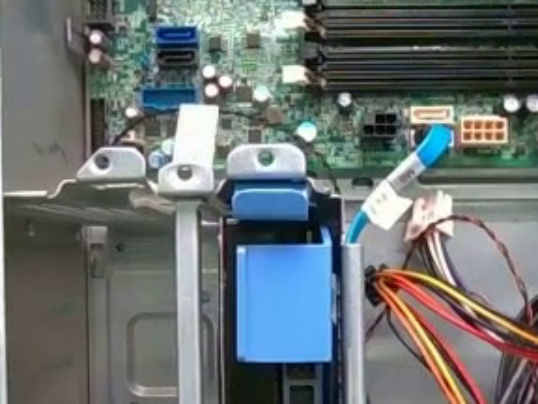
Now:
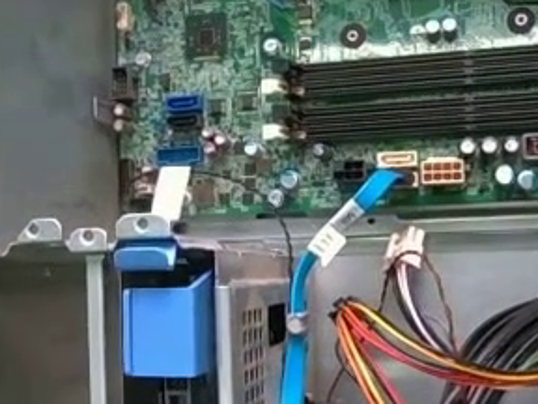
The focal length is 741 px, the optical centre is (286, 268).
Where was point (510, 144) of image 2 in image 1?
out of view
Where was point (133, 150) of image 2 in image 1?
[108, 89]
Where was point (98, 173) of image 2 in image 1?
[67, 113]
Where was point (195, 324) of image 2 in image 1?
[331, 292]
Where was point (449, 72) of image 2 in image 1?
[487, 21]
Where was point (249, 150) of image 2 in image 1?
[258, 96]
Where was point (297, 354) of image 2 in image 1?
hidden
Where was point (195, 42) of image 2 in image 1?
out of view
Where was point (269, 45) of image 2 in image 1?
out of view
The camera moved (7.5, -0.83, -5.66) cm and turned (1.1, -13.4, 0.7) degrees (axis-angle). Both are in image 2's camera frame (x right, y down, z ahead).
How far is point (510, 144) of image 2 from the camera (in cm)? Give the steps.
In image 1: out of view, so can't triangulate
Depth by eye ≈ 31.8 cm
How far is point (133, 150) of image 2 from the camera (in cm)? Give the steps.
In image 1: (108, 89)
Lens distortion: small
With the camera's turn undone = (108, 89) rotated by (-1.1, 13.4, -0.7) degrees = (283, 110)
Shift in x = 283 − 133 = 150 px
Pixels from centre = 283 − 286 = -3 px
Depth = (focal length × move right − pixels from centre × move ahead) / shift = (741 × 7.5 − (-3) × (-5.66)) / 150 = (5557.5 − 16.98) / 150 = 5540.52 / 150 = 36.9 cm
